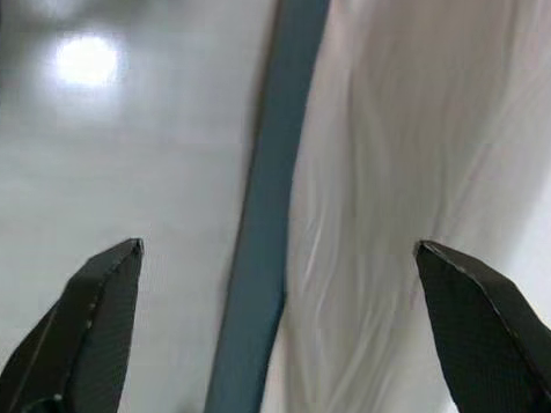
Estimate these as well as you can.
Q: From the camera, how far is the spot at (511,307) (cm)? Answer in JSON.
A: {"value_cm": 8.5}
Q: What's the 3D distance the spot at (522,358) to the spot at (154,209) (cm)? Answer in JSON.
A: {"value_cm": 61.9}
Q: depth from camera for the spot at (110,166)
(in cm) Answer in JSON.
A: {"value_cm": 60.9}
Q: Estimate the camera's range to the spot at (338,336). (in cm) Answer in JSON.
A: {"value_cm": 40.3}
